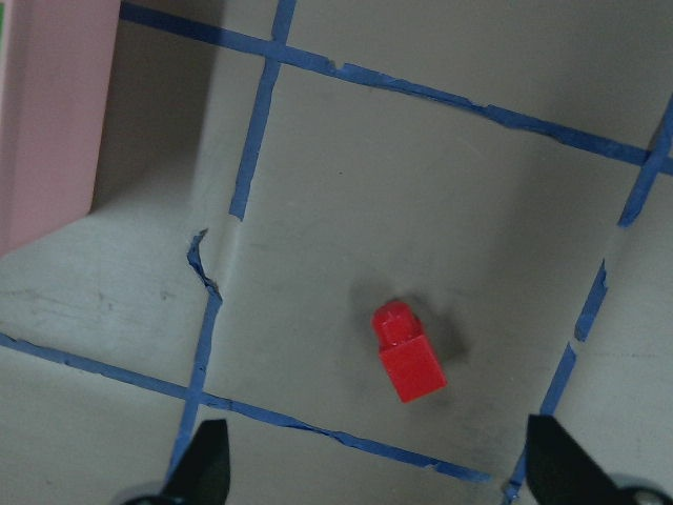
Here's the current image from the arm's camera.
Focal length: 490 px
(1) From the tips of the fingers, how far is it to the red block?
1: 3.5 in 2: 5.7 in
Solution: 2
